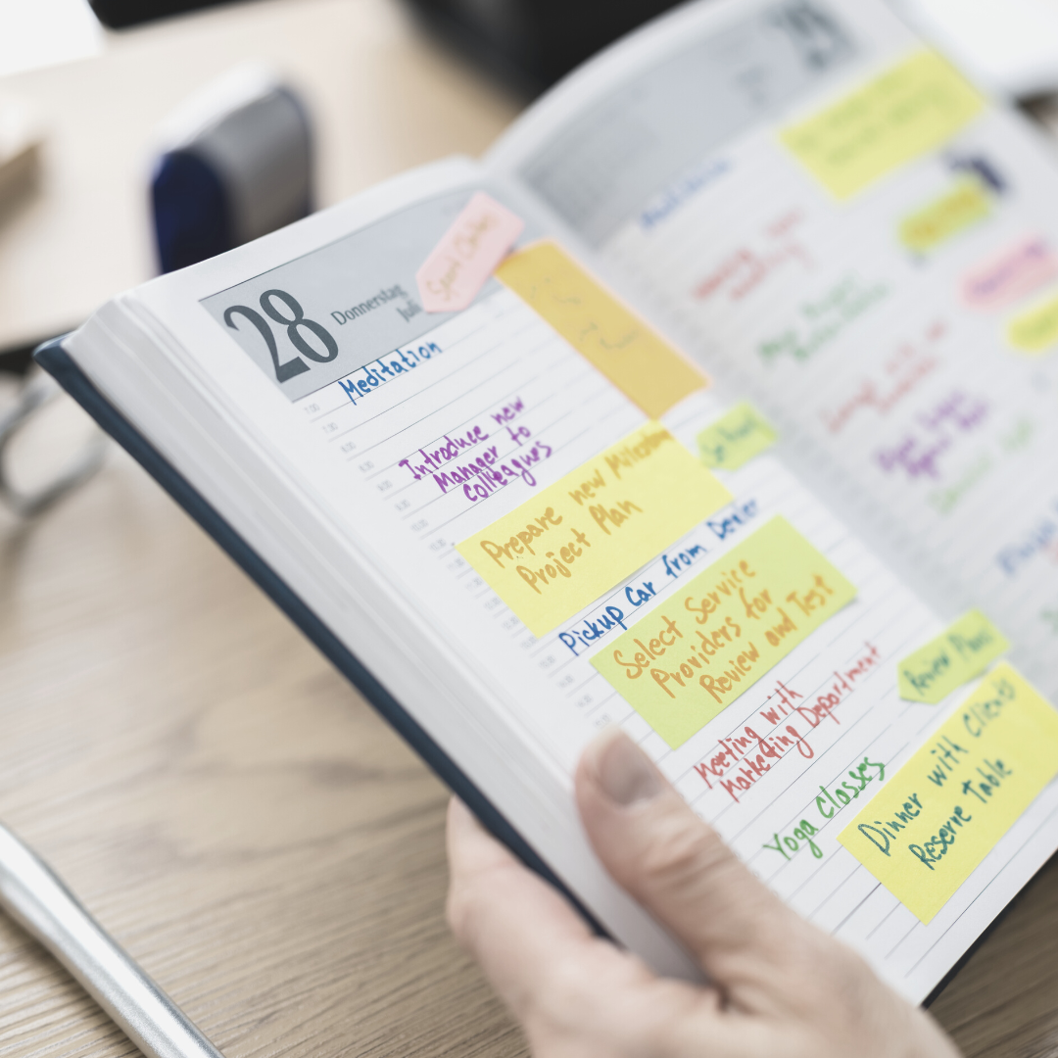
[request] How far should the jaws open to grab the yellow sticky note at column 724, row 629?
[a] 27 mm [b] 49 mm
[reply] b
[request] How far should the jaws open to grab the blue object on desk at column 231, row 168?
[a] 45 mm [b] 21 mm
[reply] a
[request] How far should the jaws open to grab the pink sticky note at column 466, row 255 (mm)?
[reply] 12 mm
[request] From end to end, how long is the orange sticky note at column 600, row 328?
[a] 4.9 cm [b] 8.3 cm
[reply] a
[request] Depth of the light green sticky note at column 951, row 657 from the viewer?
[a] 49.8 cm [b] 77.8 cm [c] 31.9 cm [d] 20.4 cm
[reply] c
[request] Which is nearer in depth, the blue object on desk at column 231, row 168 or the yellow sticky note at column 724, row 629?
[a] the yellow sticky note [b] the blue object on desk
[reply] a
